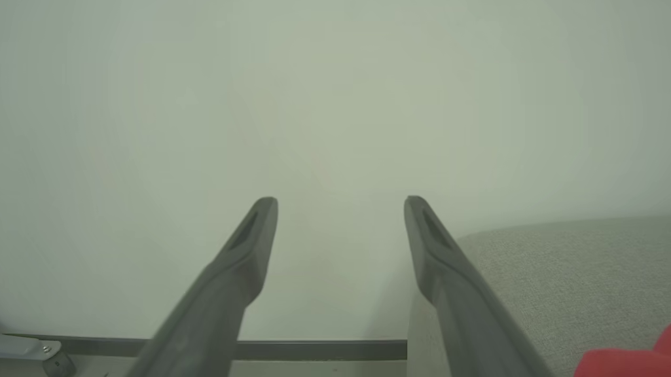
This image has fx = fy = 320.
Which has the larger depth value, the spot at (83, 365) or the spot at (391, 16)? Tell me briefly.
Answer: The spot at (83, 365) is deeper.
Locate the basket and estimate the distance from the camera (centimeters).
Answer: I can't find the basket in this picture.
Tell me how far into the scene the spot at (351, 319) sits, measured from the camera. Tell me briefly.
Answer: About 56.8 cm.
